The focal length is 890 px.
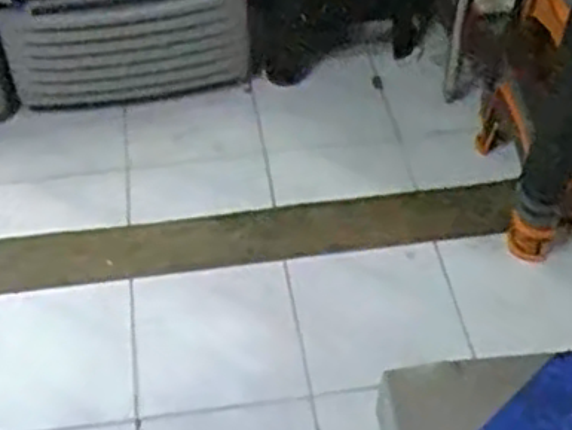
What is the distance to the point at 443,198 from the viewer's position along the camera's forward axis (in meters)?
1.739

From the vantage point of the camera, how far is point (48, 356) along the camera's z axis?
1.621 metres

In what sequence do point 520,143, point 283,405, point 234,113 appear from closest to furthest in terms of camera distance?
point 283,405 → point 520,143 → point 234,113

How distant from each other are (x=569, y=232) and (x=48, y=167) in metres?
1.057

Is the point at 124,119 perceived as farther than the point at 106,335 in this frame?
Yes

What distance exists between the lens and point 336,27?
2.007m

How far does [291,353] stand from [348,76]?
26.52 inches

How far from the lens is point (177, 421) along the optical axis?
1525 mm

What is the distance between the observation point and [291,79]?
204.7 centimetres

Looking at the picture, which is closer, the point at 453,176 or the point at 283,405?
the point at 283,405

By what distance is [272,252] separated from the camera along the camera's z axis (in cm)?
176.7

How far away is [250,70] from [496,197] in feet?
2.113

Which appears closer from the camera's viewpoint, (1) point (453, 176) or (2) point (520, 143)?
(2) point (520, 143)

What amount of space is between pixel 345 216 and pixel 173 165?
0.383m

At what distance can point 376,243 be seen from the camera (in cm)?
175.7

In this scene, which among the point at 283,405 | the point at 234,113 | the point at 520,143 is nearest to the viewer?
the point at 283,405

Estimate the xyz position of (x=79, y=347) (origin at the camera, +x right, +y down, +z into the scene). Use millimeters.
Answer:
(-374, 239, 1632)

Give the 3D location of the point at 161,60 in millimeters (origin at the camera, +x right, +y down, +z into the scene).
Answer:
(-281, -347, 1985)

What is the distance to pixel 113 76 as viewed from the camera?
198.4cm

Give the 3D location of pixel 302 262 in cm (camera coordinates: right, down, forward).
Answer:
(3.1, 9.1, 174.4)

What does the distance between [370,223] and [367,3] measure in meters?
0.544

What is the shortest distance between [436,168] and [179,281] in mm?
674

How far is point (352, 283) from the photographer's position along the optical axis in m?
1.745
